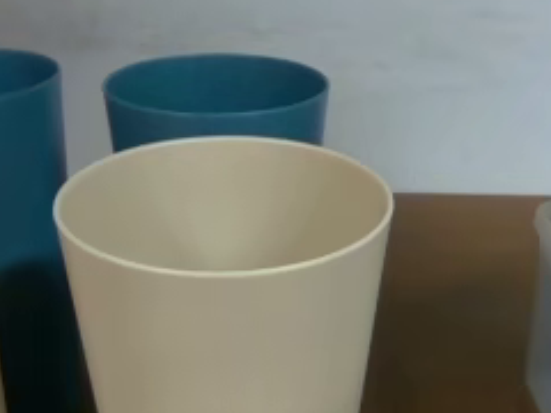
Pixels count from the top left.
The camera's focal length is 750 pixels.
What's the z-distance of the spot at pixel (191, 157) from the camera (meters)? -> The distance between the lens and the spot at pixel (191, 157) is 0.243 meters.
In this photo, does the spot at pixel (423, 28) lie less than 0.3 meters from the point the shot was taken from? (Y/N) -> N.
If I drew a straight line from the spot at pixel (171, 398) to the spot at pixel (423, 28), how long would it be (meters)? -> Going straight from the spot at pixel (171, 398) to the spot at pixel (423, 28) covers 0.464 meters.
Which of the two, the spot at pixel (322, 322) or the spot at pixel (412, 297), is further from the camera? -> Given the spot at pixel (322, 322) and the spot at pixel (412, 297), the farther one from the lens is the spot at pixel (412, 297).
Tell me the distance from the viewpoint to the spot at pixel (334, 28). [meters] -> Relative to the camera, the spot at pixel (334, 28) sits at a depth of 0.588 meters.
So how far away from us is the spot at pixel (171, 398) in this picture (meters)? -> From where the picture was taken, the spot at pixel (171, 398) is about 0.184 meters away.
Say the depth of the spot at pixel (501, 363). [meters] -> The spot at pixel (501, 363) has a depth from the camera of 0.414 meters.
